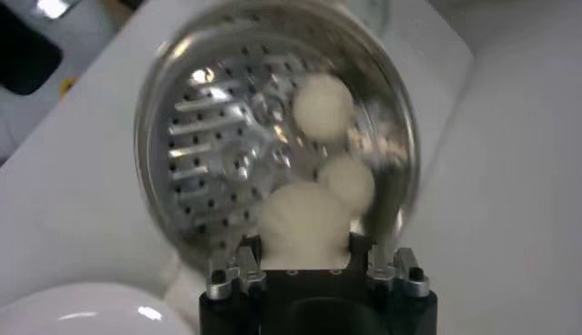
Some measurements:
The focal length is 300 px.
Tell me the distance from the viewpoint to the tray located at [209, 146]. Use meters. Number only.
0.32

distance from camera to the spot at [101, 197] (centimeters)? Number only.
41

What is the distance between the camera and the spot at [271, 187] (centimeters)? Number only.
34

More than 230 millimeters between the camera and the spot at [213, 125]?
Yes

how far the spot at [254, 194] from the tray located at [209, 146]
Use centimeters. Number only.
7

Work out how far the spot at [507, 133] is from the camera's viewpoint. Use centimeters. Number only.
54

